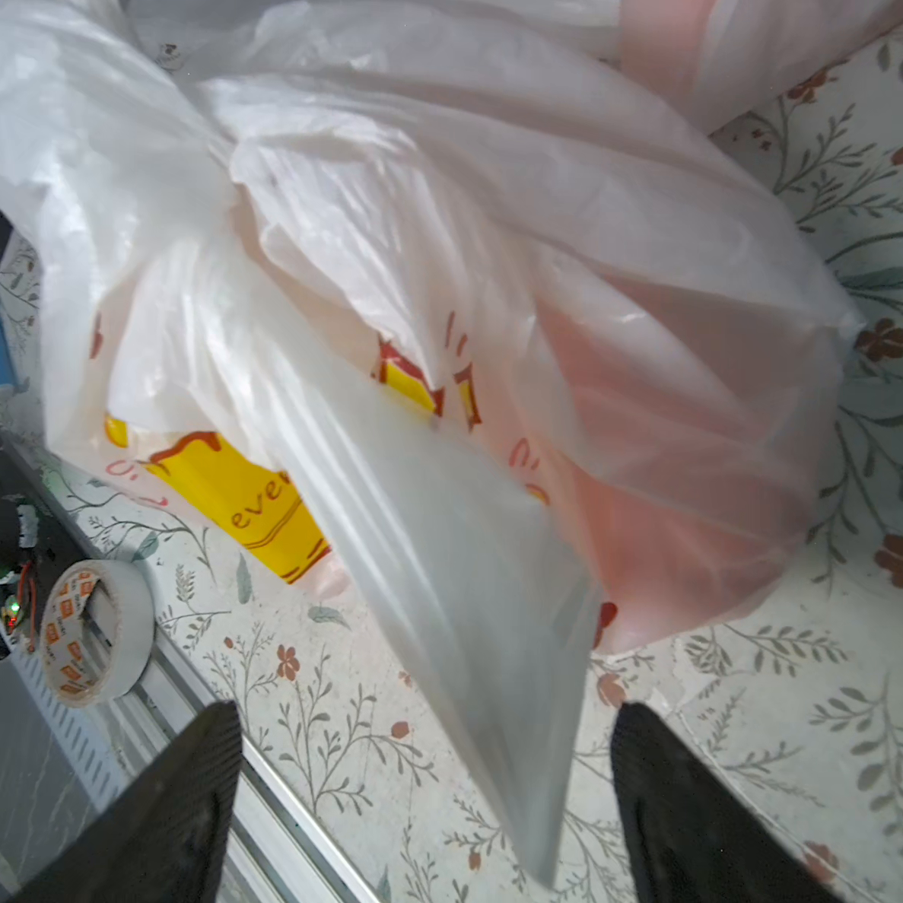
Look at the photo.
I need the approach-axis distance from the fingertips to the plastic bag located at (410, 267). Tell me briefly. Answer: Roughly 30 millimetres ahead of the tips.
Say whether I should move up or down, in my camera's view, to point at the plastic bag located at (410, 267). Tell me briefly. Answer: Shift up, then it points at the plastic bag located at (410, 267).
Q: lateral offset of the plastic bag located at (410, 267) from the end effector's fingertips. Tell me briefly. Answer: About 5 millimetres to the left.
